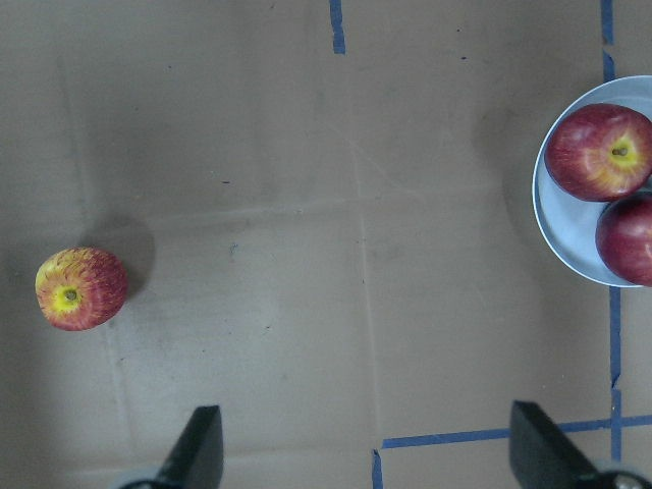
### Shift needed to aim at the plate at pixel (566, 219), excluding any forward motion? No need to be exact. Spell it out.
Right: two hundred three millimetres, up: fifty-four millimetres

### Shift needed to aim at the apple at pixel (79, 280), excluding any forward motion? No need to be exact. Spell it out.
Left: two hundred sixteen millimetres, up: six millimetres

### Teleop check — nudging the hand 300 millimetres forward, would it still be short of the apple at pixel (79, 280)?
No

